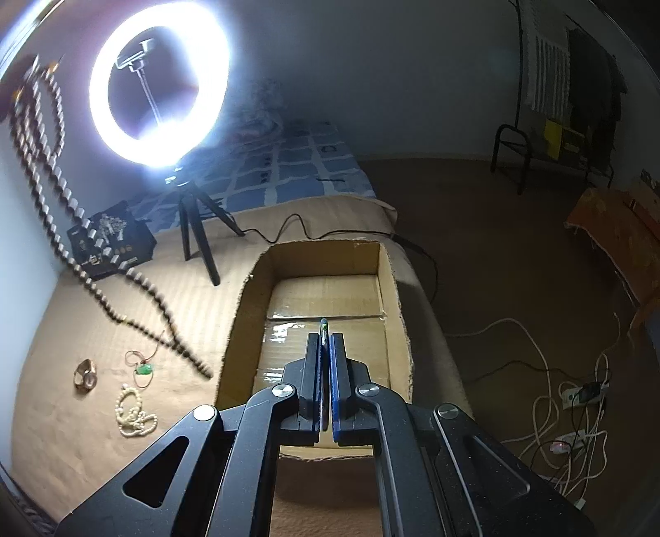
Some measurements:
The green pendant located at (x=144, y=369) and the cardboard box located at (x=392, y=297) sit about 36.7 cm from each other.
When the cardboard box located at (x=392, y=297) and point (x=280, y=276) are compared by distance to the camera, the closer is the cardboard box located at (x=392, y=297).
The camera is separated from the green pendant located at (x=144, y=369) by 29.2 cm.
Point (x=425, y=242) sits 93.3 cm from the camera.
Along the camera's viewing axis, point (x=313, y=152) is 88.8 cm out.
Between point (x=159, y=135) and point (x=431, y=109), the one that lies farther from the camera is point (x=431, y=109).
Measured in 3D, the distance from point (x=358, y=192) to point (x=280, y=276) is 33.3 cm.
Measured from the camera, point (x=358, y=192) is 59.9 cm away.
